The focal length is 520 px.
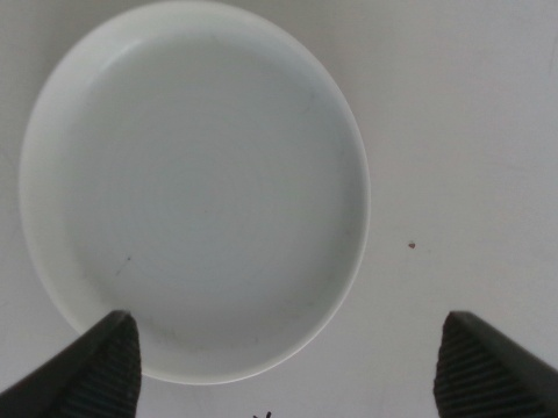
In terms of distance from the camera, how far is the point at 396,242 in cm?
26.9

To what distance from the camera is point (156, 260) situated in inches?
10.91

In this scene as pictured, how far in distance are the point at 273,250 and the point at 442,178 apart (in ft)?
0.304

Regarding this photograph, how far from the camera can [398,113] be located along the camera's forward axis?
265 mm

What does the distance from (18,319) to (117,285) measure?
0.071 meters

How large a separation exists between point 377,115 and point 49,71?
179 millimetres

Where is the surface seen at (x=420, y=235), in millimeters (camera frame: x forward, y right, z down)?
(267, 71, 13)

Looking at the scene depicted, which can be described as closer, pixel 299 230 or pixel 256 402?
pixel 299 230

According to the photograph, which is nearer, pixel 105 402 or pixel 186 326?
pixel 105 402

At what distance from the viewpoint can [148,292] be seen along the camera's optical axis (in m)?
0.274

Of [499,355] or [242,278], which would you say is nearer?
[499,355]

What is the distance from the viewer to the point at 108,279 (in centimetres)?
26.9

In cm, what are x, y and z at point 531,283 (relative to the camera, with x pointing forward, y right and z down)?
(25.8, 12.1, 3.6)

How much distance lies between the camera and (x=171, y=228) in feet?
0.920

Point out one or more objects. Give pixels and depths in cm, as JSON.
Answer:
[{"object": "white bowl", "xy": [193, 185], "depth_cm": 28.2}]

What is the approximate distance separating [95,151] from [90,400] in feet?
0.665

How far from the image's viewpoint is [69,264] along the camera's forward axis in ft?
0.852

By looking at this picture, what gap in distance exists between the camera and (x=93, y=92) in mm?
263
